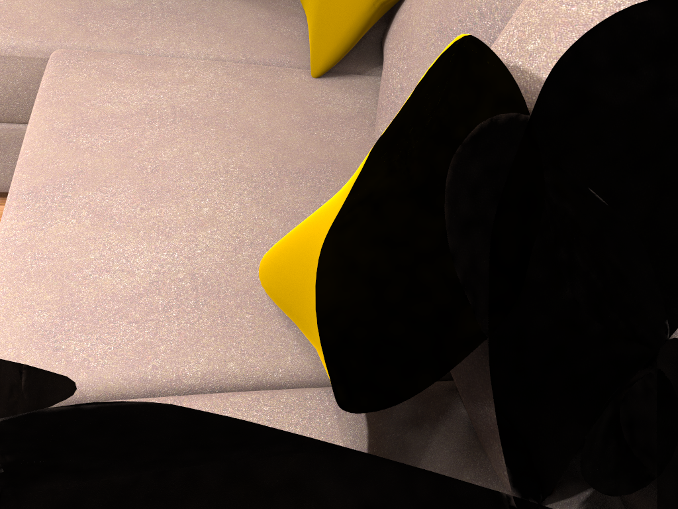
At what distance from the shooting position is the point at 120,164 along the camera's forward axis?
1169 mm

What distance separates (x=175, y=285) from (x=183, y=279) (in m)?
0.02

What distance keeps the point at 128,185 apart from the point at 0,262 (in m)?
0.26

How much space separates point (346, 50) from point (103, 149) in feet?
2.28

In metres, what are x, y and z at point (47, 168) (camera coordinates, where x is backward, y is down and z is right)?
(-1.15, -0.17, -0.57)

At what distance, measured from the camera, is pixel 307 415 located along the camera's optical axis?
0.89 metres

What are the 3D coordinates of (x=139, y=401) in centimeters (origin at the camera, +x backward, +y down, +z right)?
(-87, 22, -30)

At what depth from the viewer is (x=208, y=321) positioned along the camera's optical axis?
3.17 ft

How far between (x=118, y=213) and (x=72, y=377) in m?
0.33

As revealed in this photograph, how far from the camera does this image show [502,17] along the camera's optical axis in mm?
1243

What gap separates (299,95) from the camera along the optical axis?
1500mm

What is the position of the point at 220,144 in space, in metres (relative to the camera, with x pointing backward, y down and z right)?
(-1.26, -0.24, -0.26)

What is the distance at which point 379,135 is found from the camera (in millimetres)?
1431

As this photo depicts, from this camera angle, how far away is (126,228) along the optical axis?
3.48 feet

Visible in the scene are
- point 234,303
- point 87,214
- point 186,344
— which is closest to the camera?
point 186,344

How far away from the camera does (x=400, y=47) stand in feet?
4.67

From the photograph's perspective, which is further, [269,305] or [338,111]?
[338,111]

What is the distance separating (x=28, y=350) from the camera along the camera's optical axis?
88cm

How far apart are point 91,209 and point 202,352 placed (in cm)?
37

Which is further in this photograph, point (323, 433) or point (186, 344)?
point (186, 344)

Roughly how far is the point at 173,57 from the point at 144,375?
95 cm

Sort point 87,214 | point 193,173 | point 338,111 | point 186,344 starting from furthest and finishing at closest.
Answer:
point 338,111, point 193,173, point 87,214, point 186,344

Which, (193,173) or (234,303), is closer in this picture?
(234,303)
